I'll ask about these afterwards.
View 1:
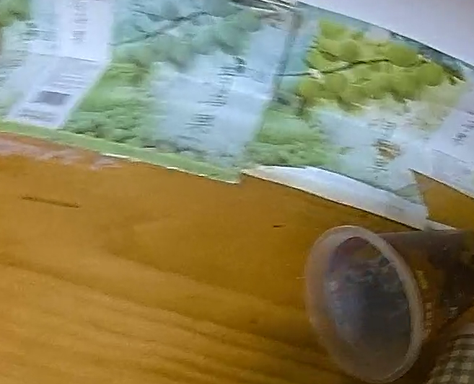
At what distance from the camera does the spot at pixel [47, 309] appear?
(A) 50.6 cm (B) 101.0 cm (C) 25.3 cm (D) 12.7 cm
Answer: (C) 25.3 cm
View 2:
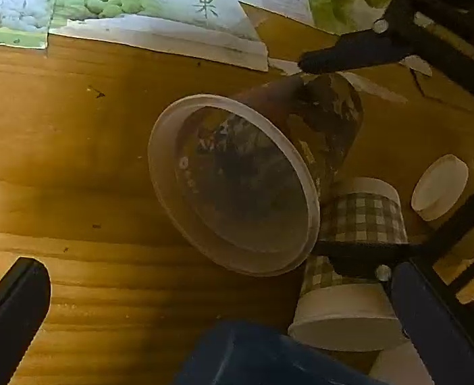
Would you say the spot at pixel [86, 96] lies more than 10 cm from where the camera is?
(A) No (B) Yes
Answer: (B) Yes
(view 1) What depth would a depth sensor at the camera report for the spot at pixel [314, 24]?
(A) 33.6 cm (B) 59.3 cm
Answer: (A) 33.6 cm
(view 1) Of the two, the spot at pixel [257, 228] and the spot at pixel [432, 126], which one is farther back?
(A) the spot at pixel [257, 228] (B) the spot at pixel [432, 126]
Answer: (B) the spot at pixel [432, 126]
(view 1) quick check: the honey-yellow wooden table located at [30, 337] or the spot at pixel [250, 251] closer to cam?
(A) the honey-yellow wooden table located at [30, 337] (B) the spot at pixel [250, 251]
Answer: (A) the honey-yellow wooden table located at [30, 337]
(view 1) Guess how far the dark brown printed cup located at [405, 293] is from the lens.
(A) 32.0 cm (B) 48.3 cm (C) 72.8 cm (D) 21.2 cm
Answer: (D) 21.2 cm
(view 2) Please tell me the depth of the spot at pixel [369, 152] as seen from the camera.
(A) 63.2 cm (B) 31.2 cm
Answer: (B) 31.2 cm
